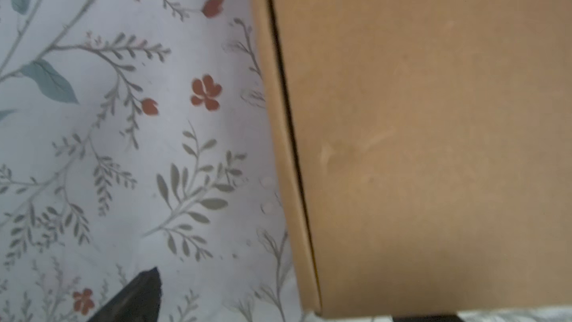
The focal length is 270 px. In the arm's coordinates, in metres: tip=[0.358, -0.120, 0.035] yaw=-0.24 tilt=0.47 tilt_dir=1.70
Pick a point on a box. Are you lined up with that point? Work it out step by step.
Box: at (473, 104)
Spot straight below the gripper: (290, 248)
Gap right in the picture ≈ 0.054 m
Gap up in the picture ≈ 0.057 m
Picture right, in the arm's axes = (cos(yaw), sin(yaw)) = (cos(-0.24), sin(-0.24)) = (0.971, -0.238)
Picture up, in the arm's axes = (-sin(yaw), cos(yaw)) = (0.238, 0.971)
Move = gap right × picture right + gap up × picture up = 0.054 × (0.971, -0.238) + 0.057 × (0.238, 0.971) = (0.066, 0.042) m
New position = tip + move = (0.358, -0.120) + (0.066, 0.042) = (0.424, -0.078) m
Distance to move = √(0.066² + 0.042²) = 0.078 m
Lined up (within 0.02 m)? 0.078 ≥ 0.02, so no
